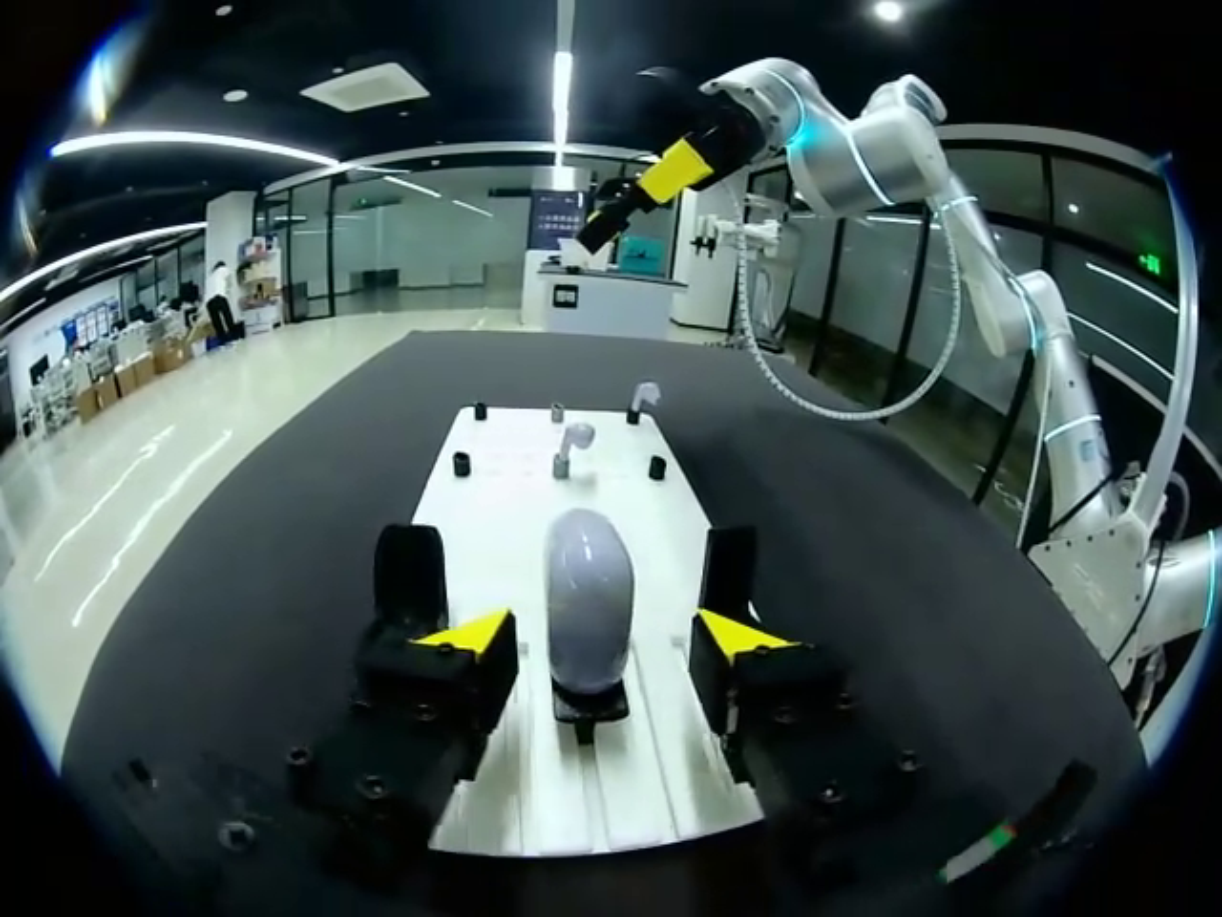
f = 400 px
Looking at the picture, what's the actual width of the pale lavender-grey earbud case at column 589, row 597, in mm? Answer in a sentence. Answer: From the image, the width of the pale lavender-grey earbud case at column 589, row 597 is estimated at 20 mm.
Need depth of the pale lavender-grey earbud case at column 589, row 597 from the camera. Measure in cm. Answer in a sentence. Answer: Measured from the camera, the pale lavender-grey earbud case at column 589, row 597 is 8.9 cm away.
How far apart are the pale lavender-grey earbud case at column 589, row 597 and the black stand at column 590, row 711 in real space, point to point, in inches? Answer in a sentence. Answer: Measured in 3D, the distance from the pale lavender-grey earbud case at column 589, row 597 to the black stand at column 590, row 711 is 1.5 in.
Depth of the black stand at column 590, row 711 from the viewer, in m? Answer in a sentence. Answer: The black stand at column 590, row 711 has a depth from the camera of 0.095 m.
